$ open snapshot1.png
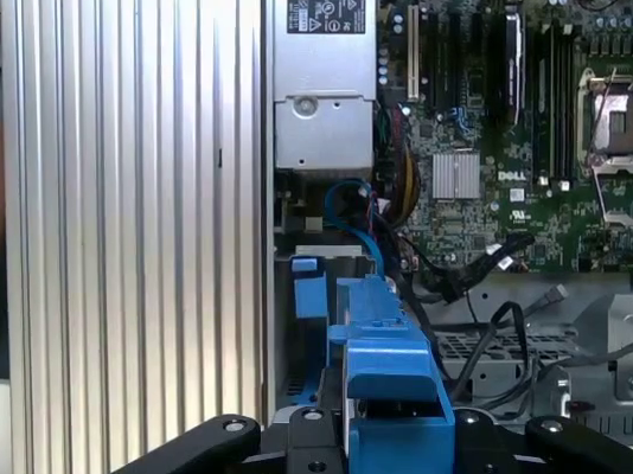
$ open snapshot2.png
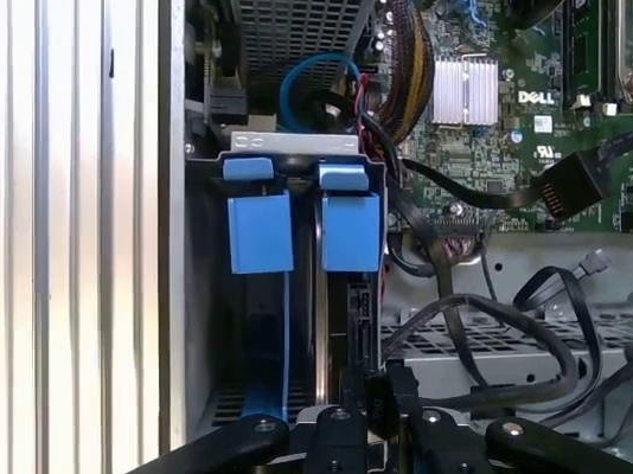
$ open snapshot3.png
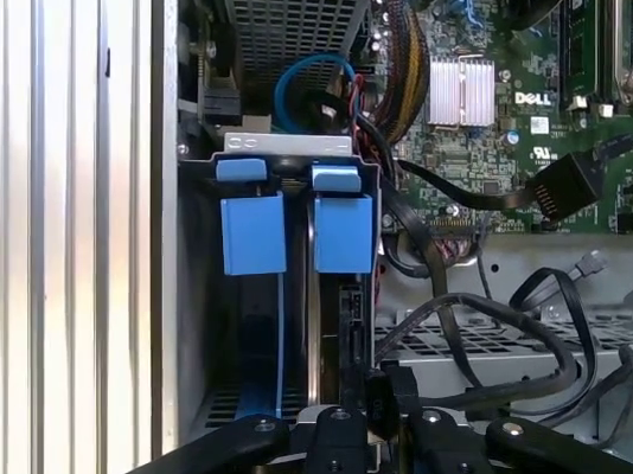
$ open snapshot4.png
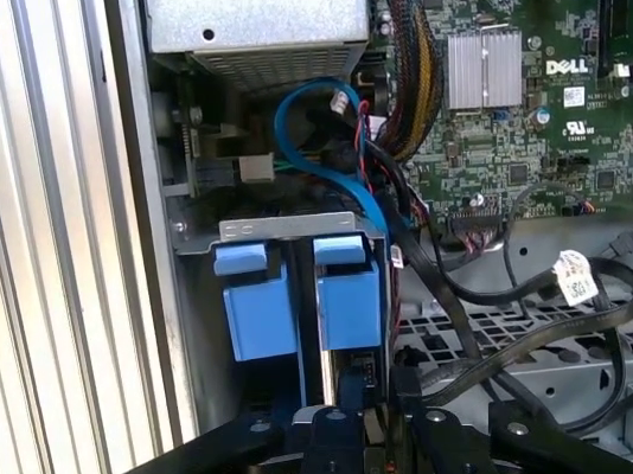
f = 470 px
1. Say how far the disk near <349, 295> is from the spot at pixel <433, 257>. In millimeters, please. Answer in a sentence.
The disk near <349, 295> and the spot at pixel <433, 257> sit about 155 mm from each other.
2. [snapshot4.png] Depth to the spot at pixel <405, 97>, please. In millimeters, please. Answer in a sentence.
The distance between the lens and the spot at pixel <405, 97> is 207 mm.
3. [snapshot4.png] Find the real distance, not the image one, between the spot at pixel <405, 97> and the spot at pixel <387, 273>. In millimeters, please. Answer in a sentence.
The vector from the spot at pixel <405, 97> to the spot at pixel <387, 273> has a length of 88 mm.
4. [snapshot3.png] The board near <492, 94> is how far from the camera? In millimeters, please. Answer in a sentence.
The distance from the camera to the board near <492, 94> is 297 mm.
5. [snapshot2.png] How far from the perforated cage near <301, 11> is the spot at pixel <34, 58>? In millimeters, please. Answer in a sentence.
The distance separating the spot at pixel <34, 58> and the perforated cage near <301, 11> is roughly 219 mm.
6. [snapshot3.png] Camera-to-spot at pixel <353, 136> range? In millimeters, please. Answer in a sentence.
The range from the camera to the spot at pixel <353, 136> is 210 mm.
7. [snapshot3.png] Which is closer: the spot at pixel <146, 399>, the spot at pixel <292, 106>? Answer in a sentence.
Of the spot at pixel <146, 399> and the spot at pixel <292, 106>, the lower depth value goes to the spot at pixel <292, 106>.
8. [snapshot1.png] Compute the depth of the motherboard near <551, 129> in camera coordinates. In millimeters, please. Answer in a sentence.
Measured from the camera, the motherboard near <551, 129> is 406 mm away.
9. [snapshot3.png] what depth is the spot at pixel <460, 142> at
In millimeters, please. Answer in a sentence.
By my estimate, the spot at pixel <460, 142> is 306 mm from the camera.
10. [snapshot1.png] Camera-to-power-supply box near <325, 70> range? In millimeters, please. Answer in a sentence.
The power-supply box near <325, 70> sits 298 mm from the camera.
